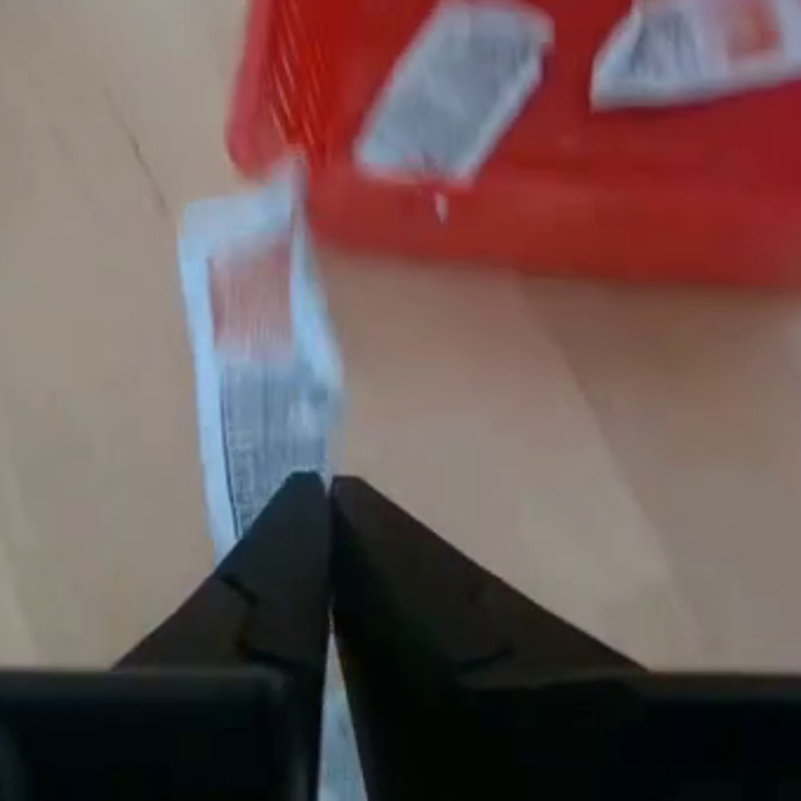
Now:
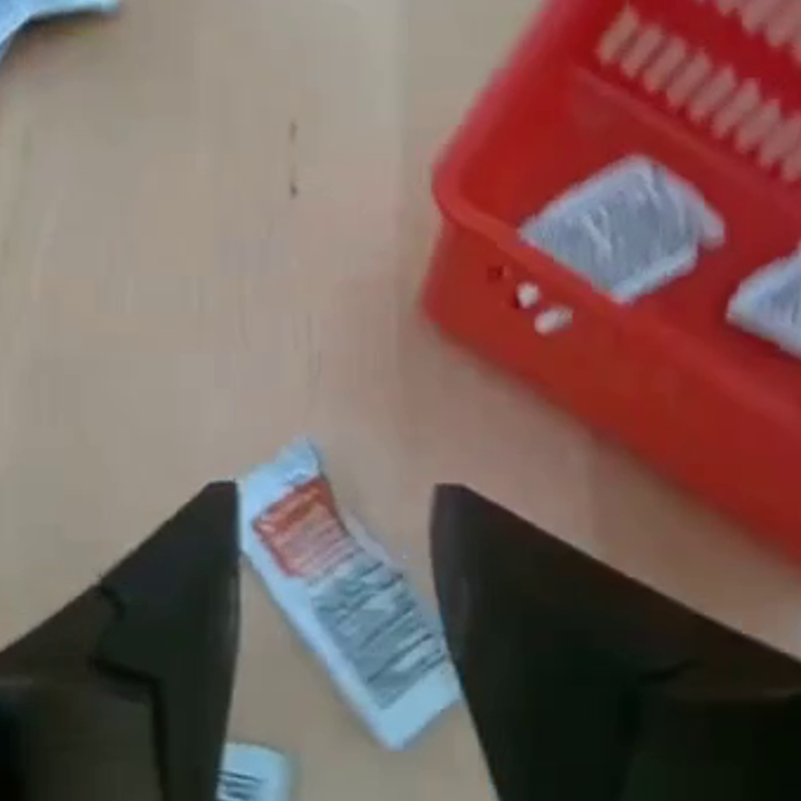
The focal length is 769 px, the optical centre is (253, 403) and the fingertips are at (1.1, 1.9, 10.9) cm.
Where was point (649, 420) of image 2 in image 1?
[551, 247]
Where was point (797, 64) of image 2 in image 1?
out of view
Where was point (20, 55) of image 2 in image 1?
out of view
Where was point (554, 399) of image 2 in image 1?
[471, 263]
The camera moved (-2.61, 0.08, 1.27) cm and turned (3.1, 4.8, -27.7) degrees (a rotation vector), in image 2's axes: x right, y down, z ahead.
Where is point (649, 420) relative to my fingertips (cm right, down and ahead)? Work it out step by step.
In image 1: (551, 247)
Lens distortion: small
Without the rotation = (551, 247) rotated by (-3.1, -4.8, 27.7) degrees = (507, 428)
Shift in x = 507 - 649 = -142 px
Pixels from centre = 507 - 253 = 254 px
Depth = (focal length * move right - pixels from centre * move ahead) / shift = (769 * (-2.61) - 254 * 1.27) / (-142) = (-2007.09 - 322.58) / (-142) = -2329.67 / (-142) = 16.4 cm
Right of the camera = (x - centre x) * depth / focal length = (649 - 253) * 16.4 / 769 = 8.4 cm
Down from the camera = (y - centre y) * depth / focal length = (420 - 403) * 16.4 / 769 = 0.4 cm
Offset = (right, down, depth) - fingertips = (8.4, 0.4, 16.4) - (1.1, 1.9, 10.9) = (7.3, -1.5, 5.5) cm
Between the fingers? no
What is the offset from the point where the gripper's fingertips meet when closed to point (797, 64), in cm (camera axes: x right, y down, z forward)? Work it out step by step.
In image 1: out of view, so can't triangulate
Estimated depth ~ 18.2 cm
Right of the camera ~ 13.1 cm
Down from the camera ~ -8.1 cm
Offset = (right, down, depth) - fingertips = (13.1, -8.1, 18.2) - (1.1, 1.9, 10.9) = (12.0, -10.0, 7.3) cm
Between the fingers? no
